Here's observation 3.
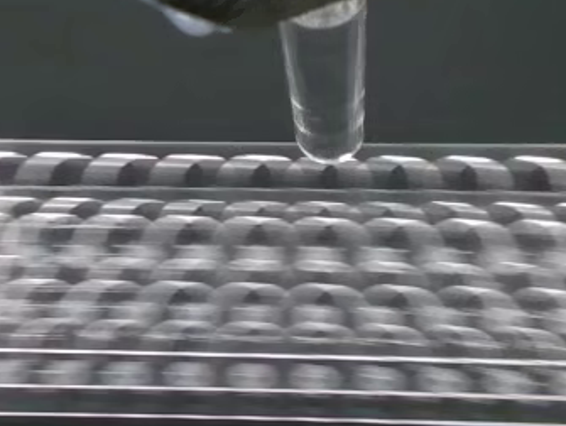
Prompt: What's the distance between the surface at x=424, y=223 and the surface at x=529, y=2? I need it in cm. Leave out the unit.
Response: 13.3

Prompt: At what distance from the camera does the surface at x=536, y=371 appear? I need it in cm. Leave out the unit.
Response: 40.5

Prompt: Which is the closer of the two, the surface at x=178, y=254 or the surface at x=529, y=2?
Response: surface at x=178, y=254

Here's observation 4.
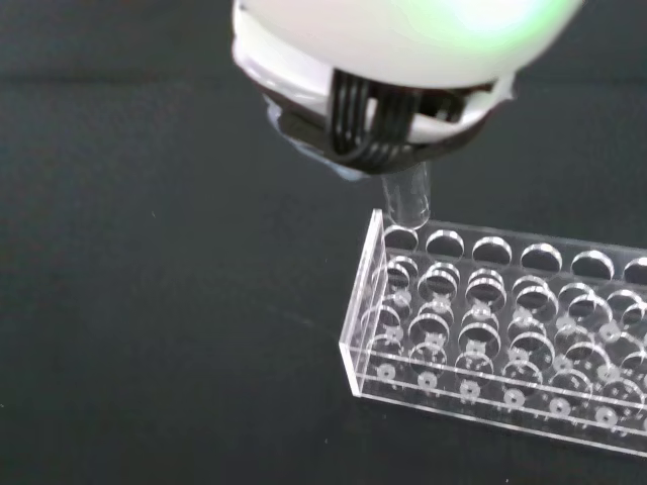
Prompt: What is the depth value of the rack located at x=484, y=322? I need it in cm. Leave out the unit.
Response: 37.0

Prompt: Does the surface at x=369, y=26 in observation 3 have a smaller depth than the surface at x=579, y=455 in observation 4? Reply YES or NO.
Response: NO.

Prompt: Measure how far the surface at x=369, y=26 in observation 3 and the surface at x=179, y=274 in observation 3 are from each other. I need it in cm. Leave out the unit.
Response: 15.4

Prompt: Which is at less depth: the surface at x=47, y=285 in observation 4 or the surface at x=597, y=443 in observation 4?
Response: surface at x=597, y=443 in observation 4

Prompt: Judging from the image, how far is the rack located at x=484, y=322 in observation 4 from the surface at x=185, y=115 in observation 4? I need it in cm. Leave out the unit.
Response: 28.6

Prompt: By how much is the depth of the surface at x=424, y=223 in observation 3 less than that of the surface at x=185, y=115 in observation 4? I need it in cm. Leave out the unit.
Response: 6.5

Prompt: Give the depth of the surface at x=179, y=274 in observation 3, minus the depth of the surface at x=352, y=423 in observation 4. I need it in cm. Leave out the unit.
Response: 6.5

